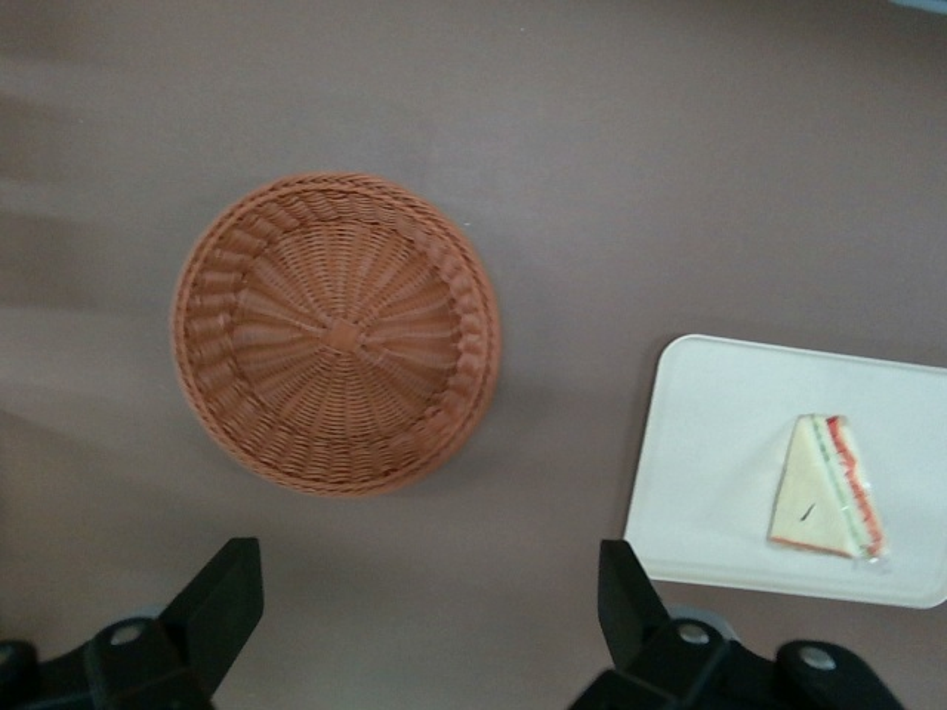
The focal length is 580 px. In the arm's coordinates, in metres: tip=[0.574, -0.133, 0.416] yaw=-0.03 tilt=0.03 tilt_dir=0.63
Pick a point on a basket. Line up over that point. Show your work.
Basket: at (336, 324)
Going straight down, the gripper lands at: (452, 357)
Gap right in the image ≈ -0.110 m
Gap up in the image ≈ 0.033 m
Image right, in the arm's axes = (cos(yaw), sin(yaw)) = (cos(-0.03), sin(-0.03)) = (1.000, -0.030)
Image up, in the arm's axes = (-sin(yaw), cos(yaw)) = (0.030, 1.000)
Move = gap right * image right + gap up * image up = -0.110 * (1.000, -0.030) + 0.033 * (0.030, 1.000) = (-0.109, 0.036) m
Target = tip + move = (0.574, -0.133) + (-0.109, 0.036) = (0.465, -0.097) m
Length of the move = sqrt((-0.109)^2 + 0.036^2) = 0.115 m
Lined up to begin with (within 0.02 m)? 0.115 >= 0.02, so no
